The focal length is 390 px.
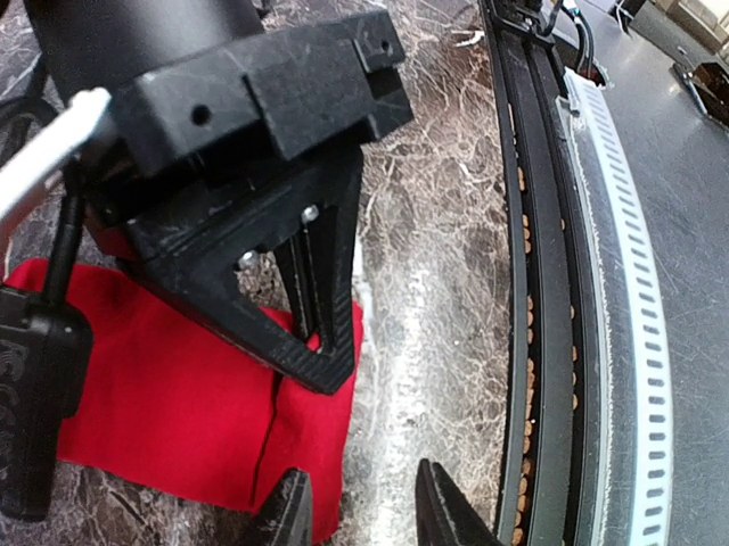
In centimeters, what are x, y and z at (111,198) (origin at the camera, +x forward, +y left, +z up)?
(7.4, 5.4, 1.7)

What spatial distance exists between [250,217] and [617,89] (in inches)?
16.84

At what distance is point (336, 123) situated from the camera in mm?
66

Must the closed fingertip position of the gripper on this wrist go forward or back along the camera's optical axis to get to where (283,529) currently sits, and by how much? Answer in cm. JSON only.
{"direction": "back", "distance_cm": 3.0}

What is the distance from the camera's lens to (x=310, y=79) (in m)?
0.060

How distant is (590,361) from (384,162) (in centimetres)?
15.2

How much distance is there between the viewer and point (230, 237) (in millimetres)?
83

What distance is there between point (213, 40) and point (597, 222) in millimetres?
236

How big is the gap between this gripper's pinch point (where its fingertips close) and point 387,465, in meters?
0.053

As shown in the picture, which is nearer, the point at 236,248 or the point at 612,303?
the point at 236,248

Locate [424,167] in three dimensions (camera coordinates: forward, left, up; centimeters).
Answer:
(20.3, -3.7, 5.7)

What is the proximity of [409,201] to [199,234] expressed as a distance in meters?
0.132

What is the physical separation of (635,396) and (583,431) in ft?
0.139

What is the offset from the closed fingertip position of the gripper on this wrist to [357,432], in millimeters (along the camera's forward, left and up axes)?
(50, 1, -8)

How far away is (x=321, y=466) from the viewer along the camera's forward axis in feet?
0.385

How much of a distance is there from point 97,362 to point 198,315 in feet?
0.253

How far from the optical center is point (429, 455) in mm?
142

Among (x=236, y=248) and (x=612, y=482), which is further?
(x=612, y=482)

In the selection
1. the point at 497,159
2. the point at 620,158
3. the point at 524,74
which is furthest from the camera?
the point at 524,74

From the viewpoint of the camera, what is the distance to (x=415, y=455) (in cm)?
14.2

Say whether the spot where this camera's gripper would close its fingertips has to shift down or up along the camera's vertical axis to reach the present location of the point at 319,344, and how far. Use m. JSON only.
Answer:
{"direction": "up", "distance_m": 0.029}

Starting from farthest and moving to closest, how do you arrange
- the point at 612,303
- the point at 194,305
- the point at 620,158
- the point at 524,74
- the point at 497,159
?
the point at 524,74
the point at 620,158
the point at 497,159
the point at 612,303
the point at 194,305

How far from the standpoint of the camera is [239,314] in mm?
91

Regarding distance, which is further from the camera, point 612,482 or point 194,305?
point 612,482

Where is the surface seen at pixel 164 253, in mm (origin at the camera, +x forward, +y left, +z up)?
(70, 37, 4)

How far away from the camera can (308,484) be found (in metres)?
0.084

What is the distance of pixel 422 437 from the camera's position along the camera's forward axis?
14.5 centimetres
